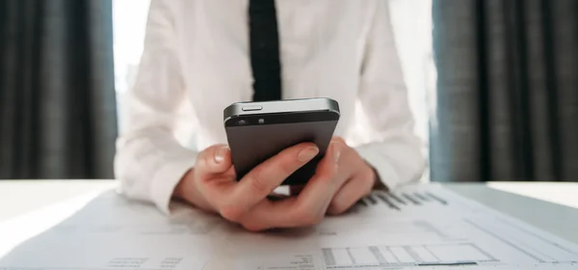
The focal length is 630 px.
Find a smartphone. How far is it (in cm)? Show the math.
Location: (278, 131)
Edges: (227, 140), (338, 121)
Size in the image = √((338 − 227)² + (140 − 121)²) = 113 px
Real size ≈ 5.9 cm
Depth = focal length × real size / size in the image = 630 × 5.9 / 113 = 32.9 cm
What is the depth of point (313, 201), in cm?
37.4
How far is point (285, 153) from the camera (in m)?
0.346
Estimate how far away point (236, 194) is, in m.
0.369
